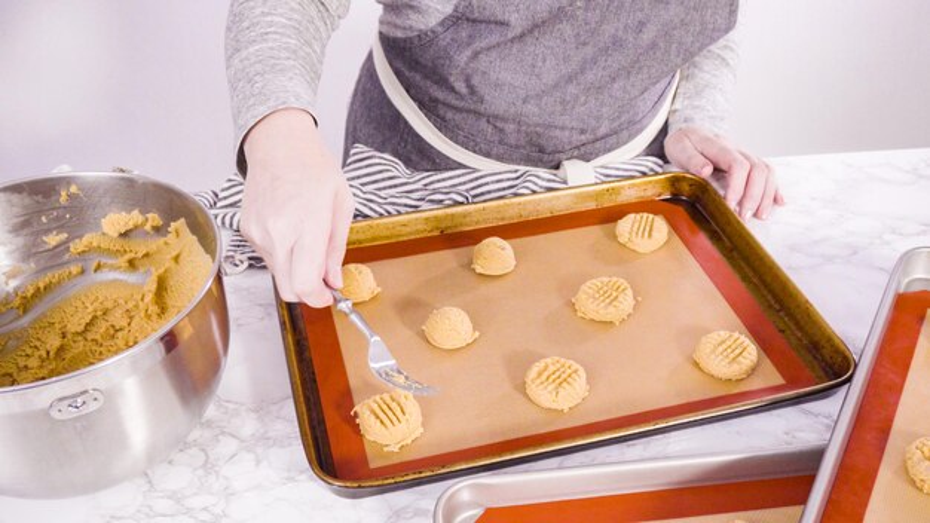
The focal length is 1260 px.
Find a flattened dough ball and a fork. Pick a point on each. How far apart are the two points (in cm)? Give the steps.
Flattened dough ball: at (389, 419), depth ≈ 94.6 cm
Fork: at (381, 352), depth ≈ 99.9 cm
Difference in the image plane ≈ 4.7 cm
Depth difference = 99.9 - 94.6 = 5.3 cm
Straight-line distance = √(difference in the image plane² + depth difference²) = √(4.7² + 5.3²) = 7.1 cm
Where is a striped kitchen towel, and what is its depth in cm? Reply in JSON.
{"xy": [409, 189], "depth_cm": 119.9}
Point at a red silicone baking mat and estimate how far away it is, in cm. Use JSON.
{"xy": [541, 330], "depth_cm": 106.1}
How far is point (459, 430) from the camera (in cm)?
96.9
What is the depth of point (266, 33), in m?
1.02
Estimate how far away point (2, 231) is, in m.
0.99
